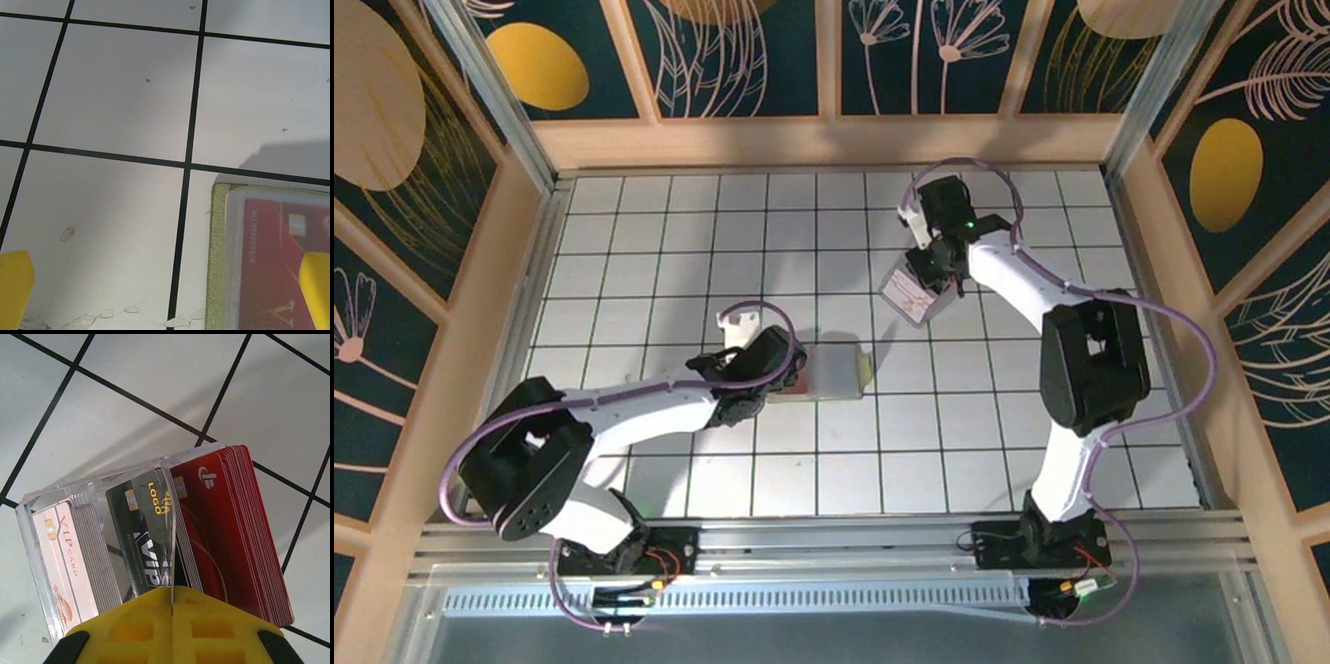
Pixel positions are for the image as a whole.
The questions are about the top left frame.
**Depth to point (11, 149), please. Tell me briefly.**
Maybe 16.7 centimetres.

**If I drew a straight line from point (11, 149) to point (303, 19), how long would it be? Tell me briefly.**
Just about 22.2 centimetres.

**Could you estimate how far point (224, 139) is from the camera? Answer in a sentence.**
I'd say 16.9 centimetres.

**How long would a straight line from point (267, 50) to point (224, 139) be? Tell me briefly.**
Close to 7.7 centimetres.

